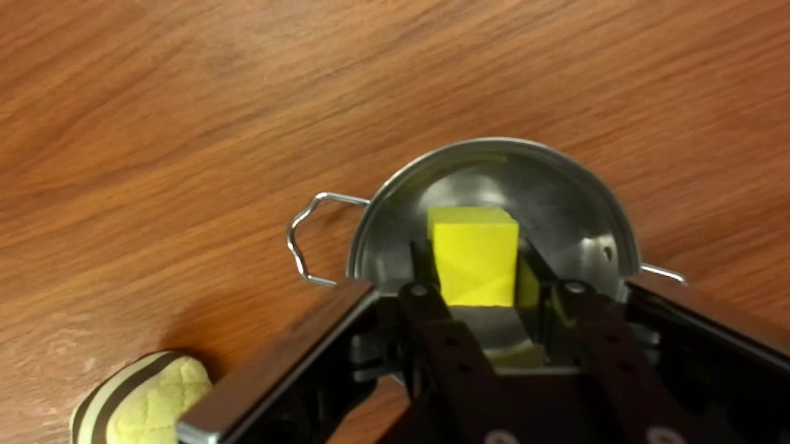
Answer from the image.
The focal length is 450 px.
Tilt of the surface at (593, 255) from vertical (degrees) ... 36
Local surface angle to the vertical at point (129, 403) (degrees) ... 25
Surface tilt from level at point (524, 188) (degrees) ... 21
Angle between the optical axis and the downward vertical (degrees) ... 14
